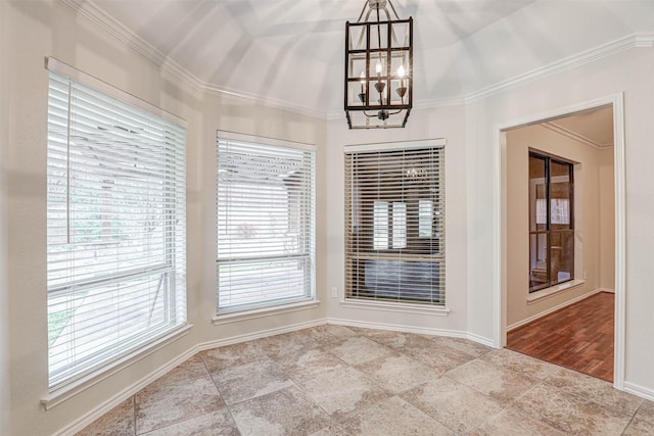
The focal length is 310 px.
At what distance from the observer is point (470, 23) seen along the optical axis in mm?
2725

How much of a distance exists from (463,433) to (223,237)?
2.68 meters

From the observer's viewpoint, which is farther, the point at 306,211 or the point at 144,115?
the point at 306,211

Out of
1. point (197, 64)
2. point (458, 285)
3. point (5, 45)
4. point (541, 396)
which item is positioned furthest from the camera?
point (458, 285)

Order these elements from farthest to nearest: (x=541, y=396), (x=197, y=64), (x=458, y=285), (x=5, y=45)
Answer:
1. (x=458, y=285)
2. (x=197, y=64)
3. (x=541, y=396)
4. (x=5, y=45)

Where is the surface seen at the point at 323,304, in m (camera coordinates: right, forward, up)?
(-0.05, 4.00, -1.12)

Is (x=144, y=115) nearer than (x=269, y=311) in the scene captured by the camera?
Yes

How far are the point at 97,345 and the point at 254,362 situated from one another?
1289 mm

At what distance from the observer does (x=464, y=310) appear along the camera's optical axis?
3.56 m

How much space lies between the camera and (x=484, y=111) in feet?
11.1

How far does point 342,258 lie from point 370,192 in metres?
0.91

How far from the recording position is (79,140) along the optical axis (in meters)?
2.08

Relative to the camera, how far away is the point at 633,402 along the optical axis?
2.29 m

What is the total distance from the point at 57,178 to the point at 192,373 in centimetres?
187

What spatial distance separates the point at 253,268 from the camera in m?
3.53

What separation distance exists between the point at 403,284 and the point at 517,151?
2179 millimetres

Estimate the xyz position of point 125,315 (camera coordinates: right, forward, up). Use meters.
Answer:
(-1.57, 2.42, -0.76)

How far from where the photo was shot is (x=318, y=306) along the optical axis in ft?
13.0

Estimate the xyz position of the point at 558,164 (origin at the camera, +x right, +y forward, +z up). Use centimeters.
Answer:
(372, 499, 85)

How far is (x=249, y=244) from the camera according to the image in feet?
11.5

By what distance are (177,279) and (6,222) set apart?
1.44 m

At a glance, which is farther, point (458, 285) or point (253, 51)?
point (458, 285)

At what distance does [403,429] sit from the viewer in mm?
2014
